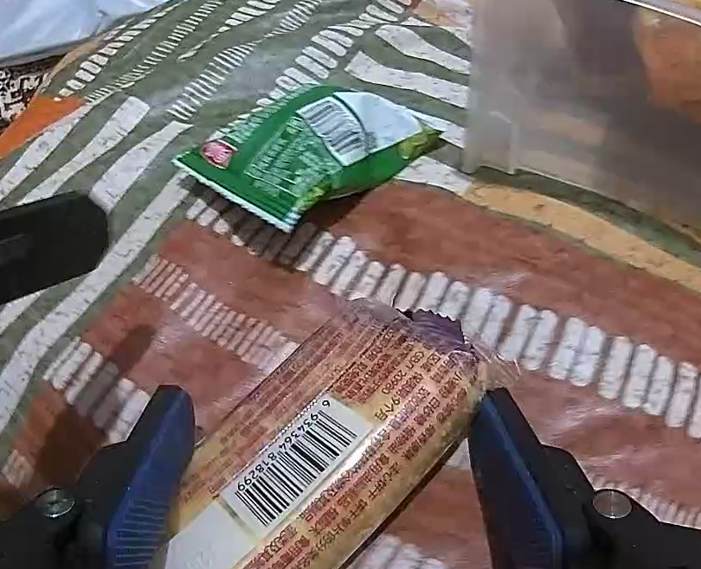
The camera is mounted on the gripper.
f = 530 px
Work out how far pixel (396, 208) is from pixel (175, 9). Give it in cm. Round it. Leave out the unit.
21

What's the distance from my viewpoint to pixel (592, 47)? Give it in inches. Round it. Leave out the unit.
5

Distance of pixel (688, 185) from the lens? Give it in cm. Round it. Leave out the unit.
14

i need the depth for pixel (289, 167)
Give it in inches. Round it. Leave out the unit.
6

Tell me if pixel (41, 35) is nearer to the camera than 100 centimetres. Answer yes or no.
yes

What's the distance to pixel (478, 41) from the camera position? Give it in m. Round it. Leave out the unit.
0.13

